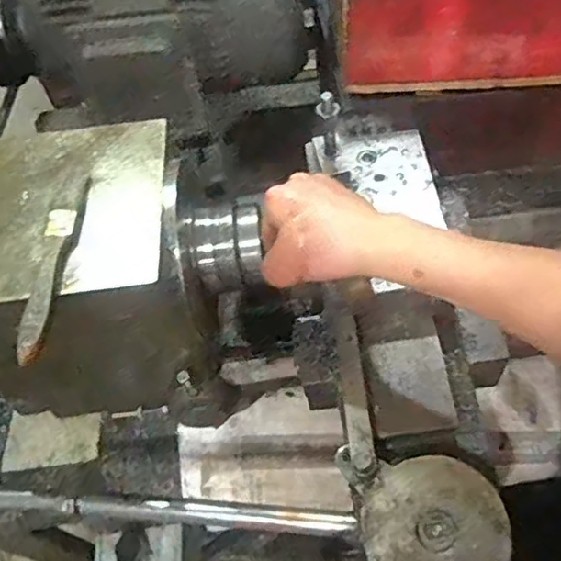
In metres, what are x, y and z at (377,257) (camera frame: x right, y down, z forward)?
(0.065, -0.016, 0.399)

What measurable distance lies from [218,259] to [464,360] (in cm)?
22.4

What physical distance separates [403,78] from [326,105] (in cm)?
15.6

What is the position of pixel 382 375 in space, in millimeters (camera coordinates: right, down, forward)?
(86, 77, 505)

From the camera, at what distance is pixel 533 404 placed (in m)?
0.602

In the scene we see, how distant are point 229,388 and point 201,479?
124mm

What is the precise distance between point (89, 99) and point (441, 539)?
55.6cm

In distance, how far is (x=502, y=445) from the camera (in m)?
0.601

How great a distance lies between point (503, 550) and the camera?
0.409m

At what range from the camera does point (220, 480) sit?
631 millimetres

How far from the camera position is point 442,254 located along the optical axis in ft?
1.243

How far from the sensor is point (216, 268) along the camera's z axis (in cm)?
48.6

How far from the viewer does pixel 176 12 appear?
0.655 meters

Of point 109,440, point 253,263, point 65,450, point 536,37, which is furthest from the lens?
point 65,450

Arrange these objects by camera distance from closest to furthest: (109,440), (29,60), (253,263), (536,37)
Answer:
(253,263) → (536,37) → (109,440) → (29,60)

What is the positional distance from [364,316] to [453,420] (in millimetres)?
111

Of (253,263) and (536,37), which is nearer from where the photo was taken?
(253,263)

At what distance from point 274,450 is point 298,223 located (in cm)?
29.0

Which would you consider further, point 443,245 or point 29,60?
point 29,60

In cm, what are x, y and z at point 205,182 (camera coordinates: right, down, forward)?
(-8.8, -11.9, 73.6)

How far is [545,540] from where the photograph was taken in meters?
0.595

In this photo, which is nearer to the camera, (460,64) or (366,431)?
(366,431)

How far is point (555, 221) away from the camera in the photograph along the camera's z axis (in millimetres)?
597
